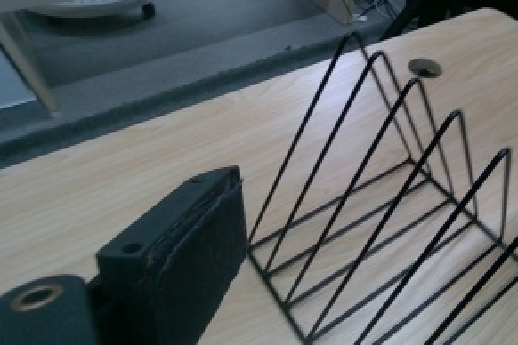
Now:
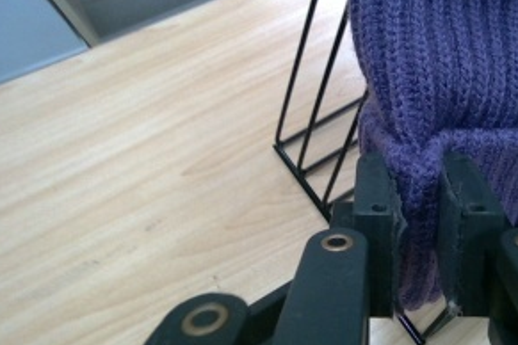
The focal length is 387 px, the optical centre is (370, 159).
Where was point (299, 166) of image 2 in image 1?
[268, 267]
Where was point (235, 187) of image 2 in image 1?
hidden
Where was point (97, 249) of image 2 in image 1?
hidden
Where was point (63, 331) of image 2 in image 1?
out of view
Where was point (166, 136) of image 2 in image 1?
hidden
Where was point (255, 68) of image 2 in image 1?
hidden
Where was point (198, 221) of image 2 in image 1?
hidden
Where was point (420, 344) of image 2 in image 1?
out of view
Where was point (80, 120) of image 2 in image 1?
[66, 214]
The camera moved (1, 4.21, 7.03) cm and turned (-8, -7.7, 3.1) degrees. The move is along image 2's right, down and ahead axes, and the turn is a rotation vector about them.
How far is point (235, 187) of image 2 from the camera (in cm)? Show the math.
Match in image 1: hidden, so can't triangulate
Estimated depth ≈ 25.3 cm
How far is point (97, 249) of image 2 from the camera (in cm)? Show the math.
Match in image 1: hidden, so can't triangulate
Estimated depth ≈ 23.1 cm
